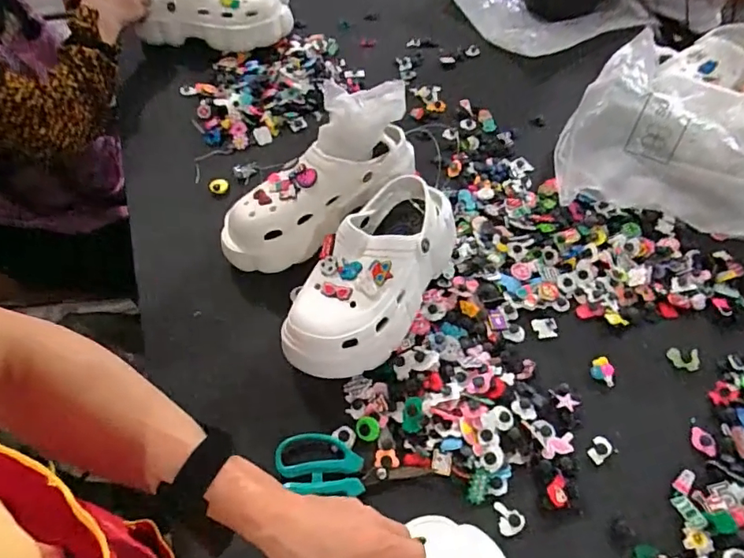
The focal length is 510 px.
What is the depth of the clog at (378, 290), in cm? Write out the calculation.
Edge pixels: (437, 188), (308, 374)
Actual span ≈ 24.7 cm
Span in the image = √((437 - 308)² + (374 - 188)²) = 226 px
Distance from the camera = focal length · actual span / span in the image = 510 · 24.7 / 226 = 55.7 cm
